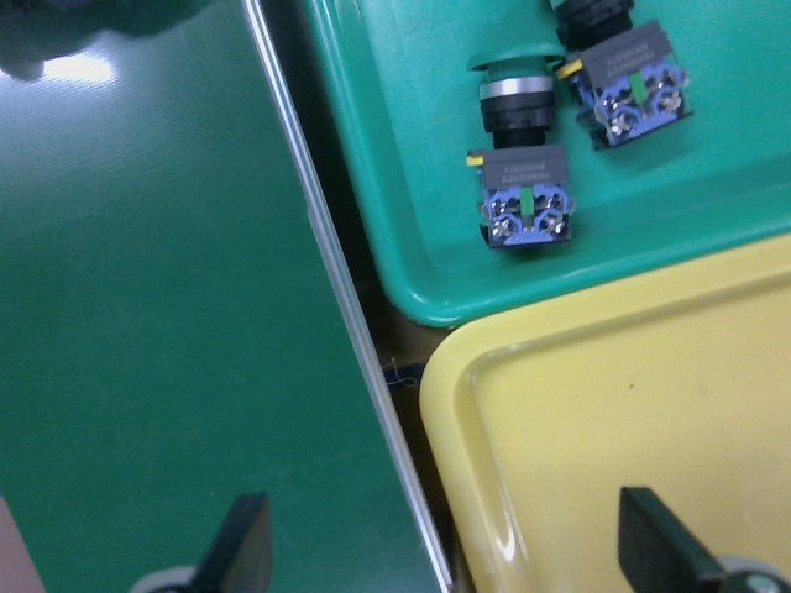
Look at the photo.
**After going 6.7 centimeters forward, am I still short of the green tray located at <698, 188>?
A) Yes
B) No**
A)

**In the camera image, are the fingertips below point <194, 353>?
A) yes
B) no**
A)

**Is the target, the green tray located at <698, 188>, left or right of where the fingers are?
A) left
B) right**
B)

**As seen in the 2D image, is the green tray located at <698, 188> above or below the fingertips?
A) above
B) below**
A)

